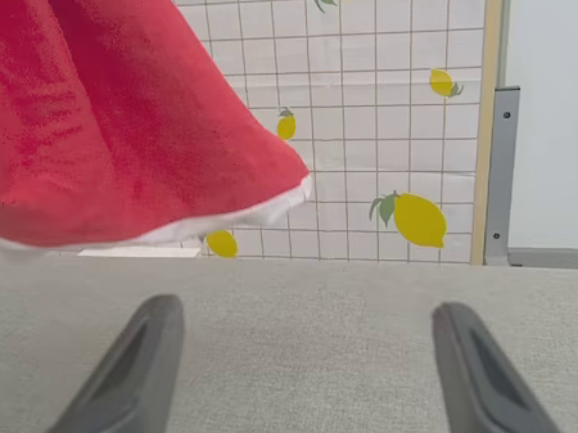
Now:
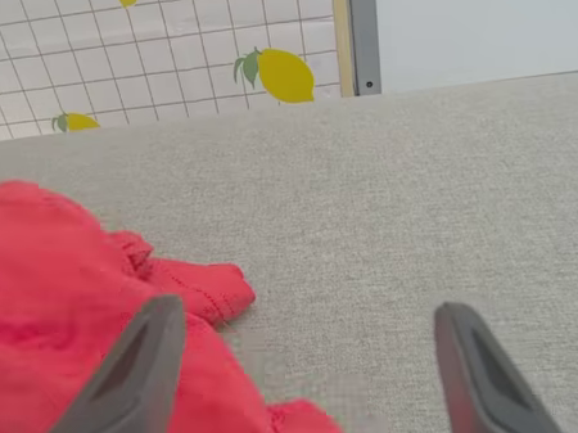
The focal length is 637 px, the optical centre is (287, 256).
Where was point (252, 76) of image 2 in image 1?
[387, 216]
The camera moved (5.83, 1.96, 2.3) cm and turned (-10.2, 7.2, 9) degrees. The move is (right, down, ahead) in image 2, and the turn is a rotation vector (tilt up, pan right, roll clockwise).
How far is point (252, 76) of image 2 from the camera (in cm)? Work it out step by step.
Match in image 1: (387, 216)
Lens distortion: small
With the camera's turn undone = (387, 216) rotated by (10.2, -7.2, -9) degrees = (291, 92)
Parallax in x = 291 - 252 = 39 px
Pixels from centre = 291 - 287 = 4 px
Depth = (focal length * move right - pixels from centre * move ahead) / parallax = (637 * 5.83 - 4 * 2.3) / 39 = (3713.71 - 9.2) / 39 = 3704.51 / 39 = 95.0 cm
